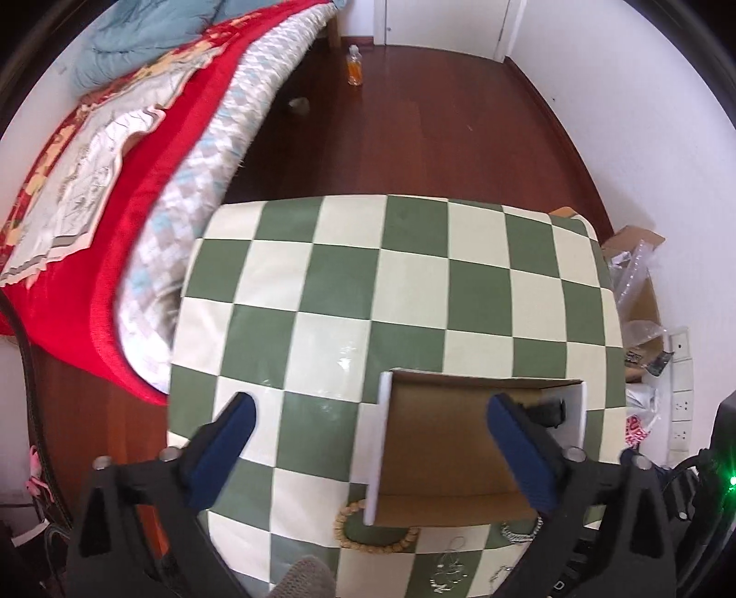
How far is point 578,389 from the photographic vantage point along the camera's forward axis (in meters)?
0.190

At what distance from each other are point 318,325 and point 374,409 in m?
0.097

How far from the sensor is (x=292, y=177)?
2.877 ft

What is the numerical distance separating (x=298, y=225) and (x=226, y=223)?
0.330 feet

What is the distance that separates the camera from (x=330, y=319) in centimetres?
27.5

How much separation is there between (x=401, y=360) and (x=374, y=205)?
0.179 m

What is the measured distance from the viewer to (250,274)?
290 mm

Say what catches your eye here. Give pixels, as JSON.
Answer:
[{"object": "bead bracelet", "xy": [350, 529]}, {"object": "silver chain", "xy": [520, 531]}]

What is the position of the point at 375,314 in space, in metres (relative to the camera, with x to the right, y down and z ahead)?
(0.005, 0.002, 0.277)

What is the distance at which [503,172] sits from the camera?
0.897m

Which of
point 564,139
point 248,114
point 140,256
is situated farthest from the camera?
point 564,139

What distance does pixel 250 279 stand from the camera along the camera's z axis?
288 mm

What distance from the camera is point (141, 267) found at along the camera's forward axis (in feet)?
0.888

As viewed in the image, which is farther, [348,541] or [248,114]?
[248,114]

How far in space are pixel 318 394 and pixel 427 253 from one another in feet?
0.602

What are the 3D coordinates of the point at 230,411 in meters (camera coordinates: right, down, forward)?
(-0.050, 0.036, 0.088)

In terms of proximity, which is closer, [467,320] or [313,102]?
[467,320]

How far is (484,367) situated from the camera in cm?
26.1
